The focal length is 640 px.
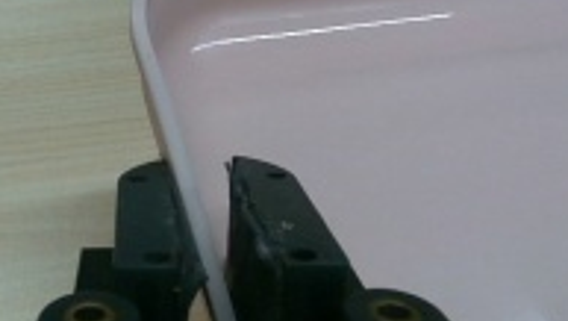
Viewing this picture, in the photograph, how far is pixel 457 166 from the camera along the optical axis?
18.3 centimetres

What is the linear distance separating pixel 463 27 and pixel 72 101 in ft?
0.406

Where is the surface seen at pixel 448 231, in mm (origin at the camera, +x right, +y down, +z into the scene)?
(40, 18, 174)

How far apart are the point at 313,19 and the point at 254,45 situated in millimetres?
19

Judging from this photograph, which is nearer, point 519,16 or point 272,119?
point 272,119

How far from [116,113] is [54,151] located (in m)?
0.025

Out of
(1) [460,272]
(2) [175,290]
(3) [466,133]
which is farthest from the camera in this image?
(3) [466,133]

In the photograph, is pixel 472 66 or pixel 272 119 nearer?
pixel 272 119

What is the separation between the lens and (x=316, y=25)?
18.6 centimetres

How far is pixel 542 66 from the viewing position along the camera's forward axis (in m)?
0.203

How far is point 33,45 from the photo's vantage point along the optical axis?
0.212m

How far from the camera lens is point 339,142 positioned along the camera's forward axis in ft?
0.574

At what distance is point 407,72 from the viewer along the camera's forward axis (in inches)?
7.46

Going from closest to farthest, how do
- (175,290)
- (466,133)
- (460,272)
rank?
(175,290), (460,272), (466,133)

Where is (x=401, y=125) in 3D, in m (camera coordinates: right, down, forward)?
(0.030, -0.009, 0.182)

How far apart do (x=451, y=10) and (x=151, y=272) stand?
5.93 inches

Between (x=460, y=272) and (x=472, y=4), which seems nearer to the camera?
(x=460, y=272)

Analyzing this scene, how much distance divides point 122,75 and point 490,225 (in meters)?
0.124

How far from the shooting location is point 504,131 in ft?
0.627

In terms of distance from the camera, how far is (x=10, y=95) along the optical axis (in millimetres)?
202

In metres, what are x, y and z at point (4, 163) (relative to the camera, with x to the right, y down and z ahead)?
(-0.089, 0.001, 0.193)

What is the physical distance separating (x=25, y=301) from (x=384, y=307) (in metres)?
0.138

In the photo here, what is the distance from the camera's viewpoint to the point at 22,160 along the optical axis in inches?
7.67
